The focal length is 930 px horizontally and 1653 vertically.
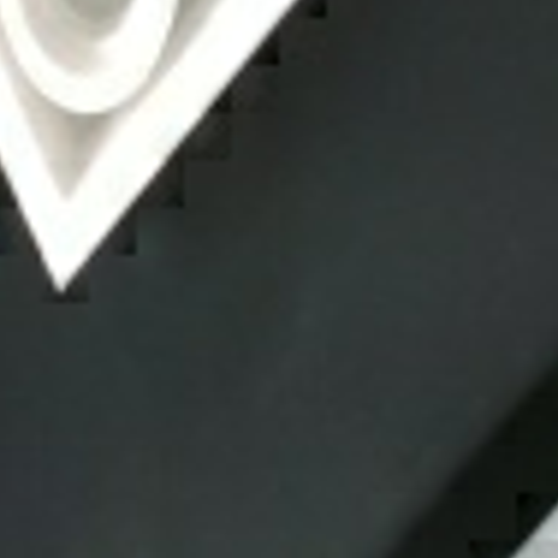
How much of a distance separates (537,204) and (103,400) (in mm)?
99

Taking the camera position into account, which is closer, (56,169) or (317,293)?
(56,169)

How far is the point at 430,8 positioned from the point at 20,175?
0.288ft

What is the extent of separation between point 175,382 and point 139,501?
0.71 inches

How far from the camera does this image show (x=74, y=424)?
20.7cm

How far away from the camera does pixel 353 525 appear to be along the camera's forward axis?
0.220 m

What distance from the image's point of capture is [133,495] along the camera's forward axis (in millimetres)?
212

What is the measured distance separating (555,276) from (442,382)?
0.028 m

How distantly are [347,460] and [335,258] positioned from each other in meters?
0.027

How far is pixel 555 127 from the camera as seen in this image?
0.687 feet

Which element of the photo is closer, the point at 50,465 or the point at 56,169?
the point at 56,169

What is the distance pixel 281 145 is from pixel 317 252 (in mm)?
16

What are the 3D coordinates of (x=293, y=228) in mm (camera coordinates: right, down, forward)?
(3, -6, 206)

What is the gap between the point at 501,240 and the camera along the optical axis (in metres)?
0.213

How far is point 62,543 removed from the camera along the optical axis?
0.695 feet

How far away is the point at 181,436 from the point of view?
0.692 feet

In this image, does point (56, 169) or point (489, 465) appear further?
point (489, 465)

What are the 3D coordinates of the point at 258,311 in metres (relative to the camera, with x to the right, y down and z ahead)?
(-0.005, 0.004, 0.209)

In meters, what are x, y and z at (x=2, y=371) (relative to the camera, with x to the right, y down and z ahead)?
(-0.061, 0.012, 0.203)

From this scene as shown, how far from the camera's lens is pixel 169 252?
20.3 cm

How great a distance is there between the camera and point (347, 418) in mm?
215
